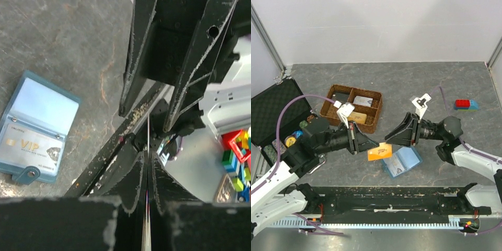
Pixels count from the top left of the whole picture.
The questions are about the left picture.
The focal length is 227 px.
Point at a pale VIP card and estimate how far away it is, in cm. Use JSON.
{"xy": [28, 149], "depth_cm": 34.0}
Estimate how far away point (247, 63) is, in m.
0.322
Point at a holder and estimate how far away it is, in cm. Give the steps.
Location: (47, 104)
Edge pixels: (14, 180), (56, 86)
Size in pixels = √((56 - 14)² + (180 - 86)²) = 103 px
Real size ≈ 16.2 cm
Distance = focal length × real size / size in pixels = 227 × 16.2 / 103 = 35.7 cm
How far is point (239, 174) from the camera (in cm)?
85.8
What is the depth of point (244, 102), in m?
0.445
